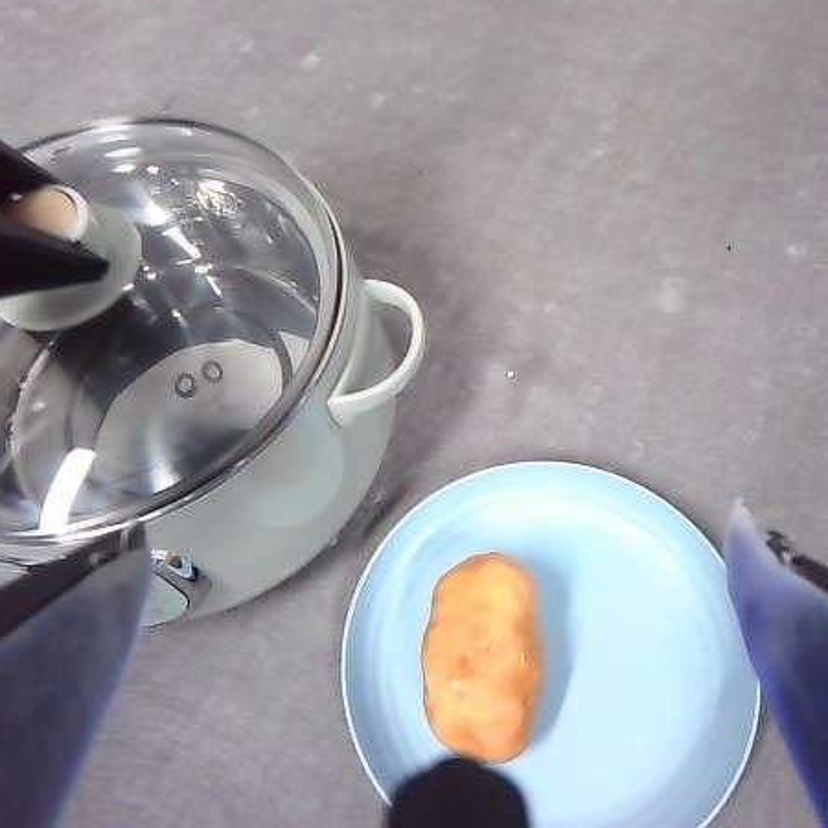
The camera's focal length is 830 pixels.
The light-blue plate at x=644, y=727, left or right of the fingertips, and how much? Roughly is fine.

right by 2 cm

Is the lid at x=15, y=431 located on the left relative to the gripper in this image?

yes

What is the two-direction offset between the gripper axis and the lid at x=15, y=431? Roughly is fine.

left by 23 cm and down by 12 cm

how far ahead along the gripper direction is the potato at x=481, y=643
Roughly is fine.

19 cm

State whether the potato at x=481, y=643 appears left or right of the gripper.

right

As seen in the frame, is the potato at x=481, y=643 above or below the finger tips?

below

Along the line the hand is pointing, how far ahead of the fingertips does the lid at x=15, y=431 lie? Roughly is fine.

30 cm

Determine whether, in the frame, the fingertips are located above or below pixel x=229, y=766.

above

